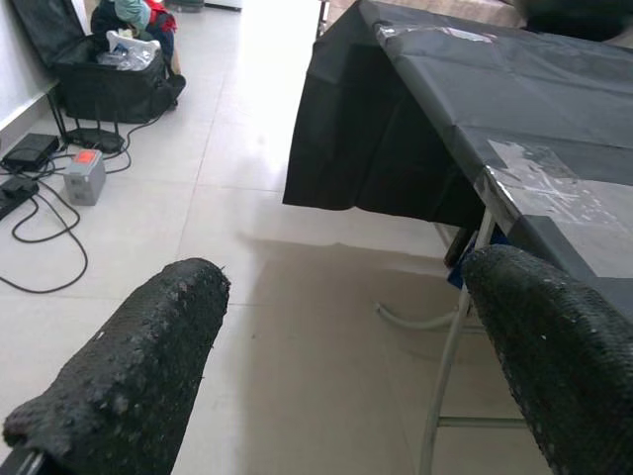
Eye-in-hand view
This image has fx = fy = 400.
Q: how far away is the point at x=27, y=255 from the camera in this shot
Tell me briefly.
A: Somewhere near 1.002m.
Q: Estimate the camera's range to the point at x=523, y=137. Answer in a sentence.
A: Its depth is about 0.335m.
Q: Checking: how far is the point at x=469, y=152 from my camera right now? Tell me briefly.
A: 0.308m from the camera.
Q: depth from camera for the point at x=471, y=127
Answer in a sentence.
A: The camera is 0.336m from the point at x=471, y=127.
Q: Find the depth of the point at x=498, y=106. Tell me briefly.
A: About 0.385m.
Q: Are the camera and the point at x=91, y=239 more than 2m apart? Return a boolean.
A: False
